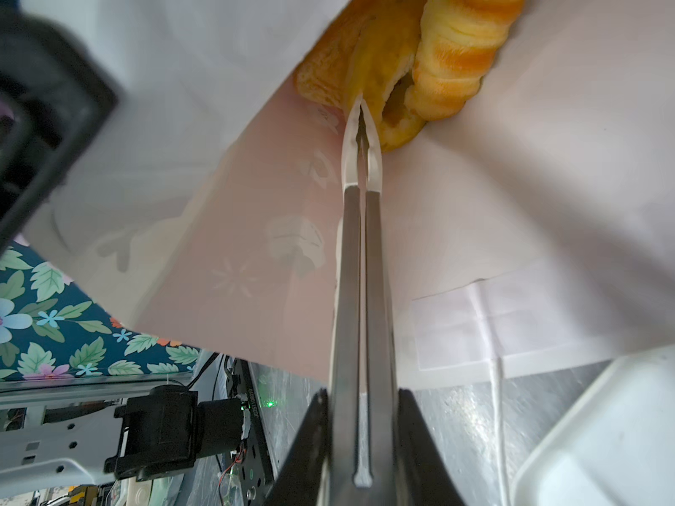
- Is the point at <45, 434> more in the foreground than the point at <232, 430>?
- Yes.
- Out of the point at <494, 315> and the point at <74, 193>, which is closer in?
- The point at <74, 193> is closer.
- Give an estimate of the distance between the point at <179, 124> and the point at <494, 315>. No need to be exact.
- Roughly 182mm.
